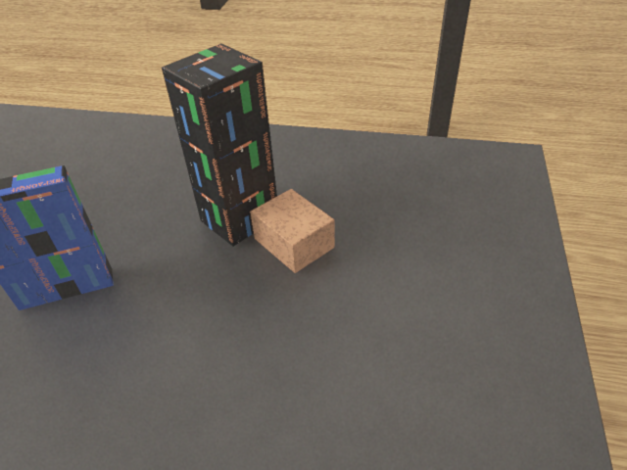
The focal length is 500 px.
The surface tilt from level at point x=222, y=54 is 0 deg.
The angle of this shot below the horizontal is 44 deg.
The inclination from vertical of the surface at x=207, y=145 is 1 deg.
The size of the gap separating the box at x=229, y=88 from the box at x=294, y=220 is 0.3 in.
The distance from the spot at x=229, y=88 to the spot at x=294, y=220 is 5.5 in.
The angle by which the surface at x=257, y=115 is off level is 90 deg.
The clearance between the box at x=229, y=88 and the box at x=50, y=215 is 4.1 in.
